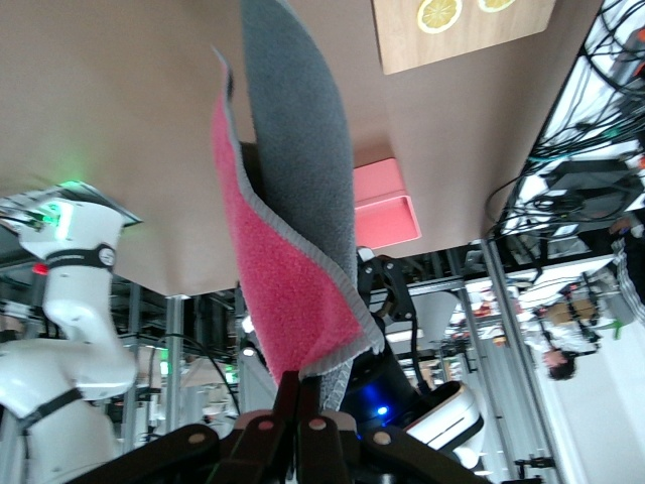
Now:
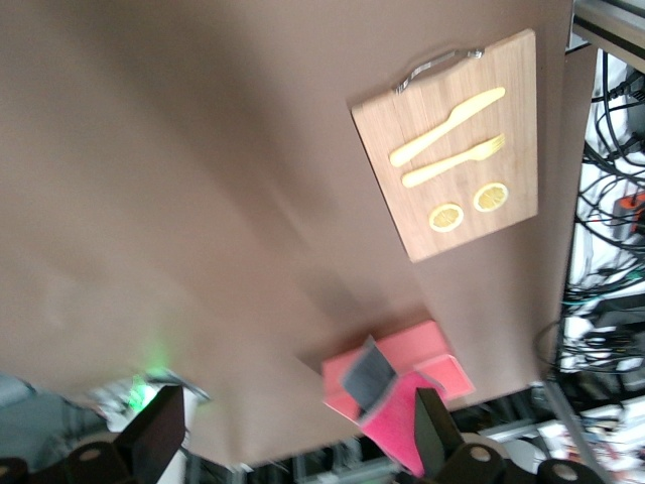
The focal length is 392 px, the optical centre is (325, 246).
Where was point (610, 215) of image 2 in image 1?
[622, 47]
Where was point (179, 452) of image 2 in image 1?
[107, 271]
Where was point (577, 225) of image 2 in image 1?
[580, 59]
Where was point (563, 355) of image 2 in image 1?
[510, 216]
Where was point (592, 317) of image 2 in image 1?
[550, 177]
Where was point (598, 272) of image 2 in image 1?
[575, 127]
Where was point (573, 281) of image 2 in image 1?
[548, 135]
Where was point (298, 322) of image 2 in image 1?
hidden
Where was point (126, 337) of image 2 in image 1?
[22, 132]
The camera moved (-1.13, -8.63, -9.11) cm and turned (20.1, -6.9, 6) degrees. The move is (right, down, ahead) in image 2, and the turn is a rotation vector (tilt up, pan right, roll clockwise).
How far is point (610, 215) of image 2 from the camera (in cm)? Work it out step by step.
In image 1: (622, 47)
Lens distortion: small
With the camera's turn undone = (622, 47) rotated by (-20.1, 6.9, -6) degrees = (644, 158)
Disparity in y = 158 - 215 = -57 px
Pixels from centre = 158 - 246 = -88 px
Depth = (focal length × move down - pixels from centre × move ahead) / disparity = (392 × (-8.63) - (-88) × (-9.11)) / (-57) = (-3382.96 - 801.68) / (-57) = -4184.64 / (-57) = 73.4 cm
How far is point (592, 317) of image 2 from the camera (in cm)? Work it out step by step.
In image 1: (550, 177)
Lens distortion: small
With the camera's turn undone = (550, 177) rotated by (-20.1, 6.9, -6) degrees = (613, 288)
Disparity in y = 288 - 317 = -29 px
Pixels from centre = 288 - 246 = 42 px
Depth = (focal length × move down - pixels from centre × move ahead) / disparity = (392 × (-8.63) - 42 × (-9.11)) / (-29) = (-3382.96 - (-382.62)) / (-29) = -3000.34 / (-29) = 103.5 cm
